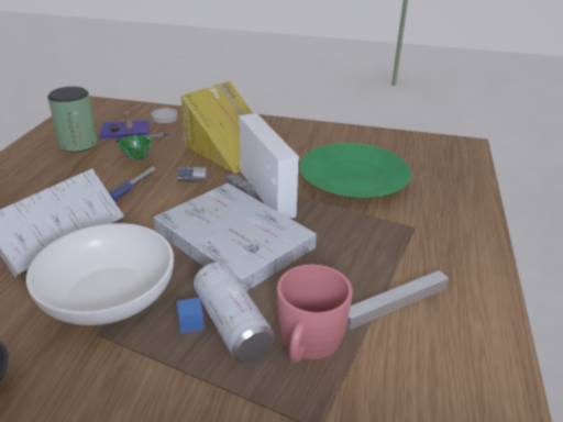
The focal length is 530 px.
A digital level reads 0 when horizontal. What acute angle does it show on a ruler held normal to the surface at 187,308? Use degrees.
90

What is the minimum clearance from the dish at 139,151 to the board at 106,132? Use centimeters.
5.2

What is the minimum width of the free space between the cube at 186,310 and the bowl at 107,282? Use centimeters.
2.2

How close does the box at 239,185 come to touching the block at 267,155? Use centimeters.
0.7

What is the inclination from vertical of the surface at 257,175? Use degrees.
0

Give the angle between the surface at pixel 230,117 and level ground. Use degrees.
34

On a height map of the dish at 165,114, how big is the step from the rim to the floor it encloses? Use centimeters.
0.9

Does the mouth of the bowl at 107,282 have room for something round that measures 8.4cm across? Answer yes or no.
yes

